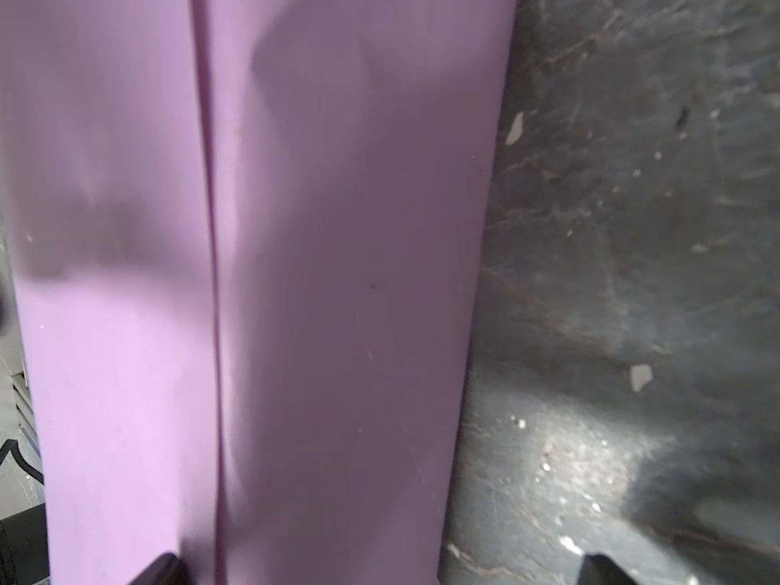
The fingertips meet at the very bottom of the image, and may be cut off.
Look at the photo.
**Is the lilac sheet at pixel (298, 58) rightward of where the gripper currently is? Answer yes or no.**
No

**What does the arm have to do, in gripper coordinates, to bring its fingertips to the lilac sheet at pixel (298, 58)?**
Left by 1.2 centimetres, then up by 9.0 centimetres, then forward by 1.3 centimetres

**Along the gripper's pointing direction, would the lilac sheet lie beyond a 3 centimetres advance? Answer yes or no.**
No

